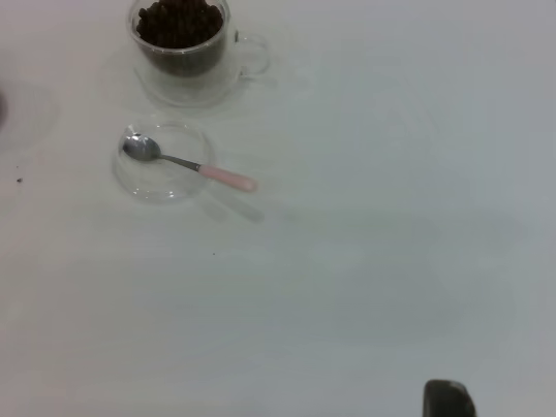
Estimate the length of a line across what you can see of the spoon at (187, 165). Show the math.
Physical size ~ 12.4 cm
Edge pixels: (124, 142), (253, 190)
Size in pixels = sqrt((253 - 124)**2 + (190 - 142)**2) = 138 px
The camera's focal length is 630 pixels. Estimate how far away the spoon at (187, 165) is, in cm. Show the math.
Distance = focal length * physical size / size in pixels = 630 * 12.4 / 138 = 56.6 cm
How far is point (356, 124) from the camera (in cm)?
58.6
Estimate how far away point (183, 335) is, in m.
0.482
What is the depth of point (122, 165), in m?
0.554
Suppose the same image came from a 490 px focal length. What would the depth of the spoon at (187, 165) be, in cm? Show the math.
Distance = focal length * physical size / size in pixels = 490 * 12.4 / 138 = 44.0 cm
